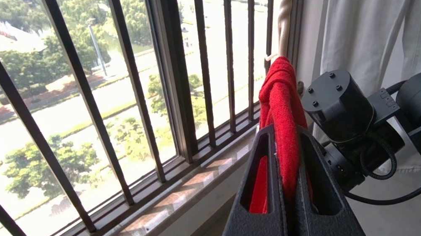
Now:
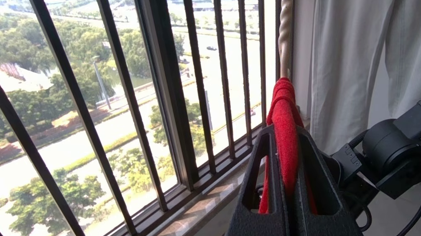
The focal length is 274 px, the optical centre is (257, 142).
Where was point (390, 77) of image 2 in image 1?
[406, 56]
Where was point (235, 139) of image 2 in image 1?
[236, 112]
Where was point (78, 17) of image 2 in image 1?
out of view
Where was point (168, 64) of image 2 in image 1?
[170, 30]
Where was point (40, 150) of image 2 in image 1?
[34, 114]
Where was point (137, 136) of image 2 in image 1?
[135, 104]
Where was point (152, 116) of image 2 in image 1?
[149, 85]
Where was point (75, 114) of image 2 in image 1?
[70, 79]
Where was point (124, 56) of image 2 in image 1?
[124, 19]
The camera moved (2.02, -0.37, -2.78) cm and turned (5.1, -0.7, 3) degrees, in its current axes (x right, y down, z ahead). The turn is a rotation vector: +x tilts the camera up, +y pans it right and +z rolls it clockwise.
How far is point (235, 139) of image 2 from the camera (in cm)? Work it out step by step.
Match in image 1: (236, 112)
Lens distortion: small
With the camera's turn undone = (236, 112) rotated by (-5.1, 0.7, -3) degrees = (239, 138)
Disparity in x = 239 - 235 = 4 px, too small to triangulate
Estimated depth ~ 128.5 cm
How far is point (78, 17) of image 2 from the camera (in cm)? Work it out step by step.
Match in image 1: out of view, so can't triangulate
Estimated depth ~ 65.2 cm
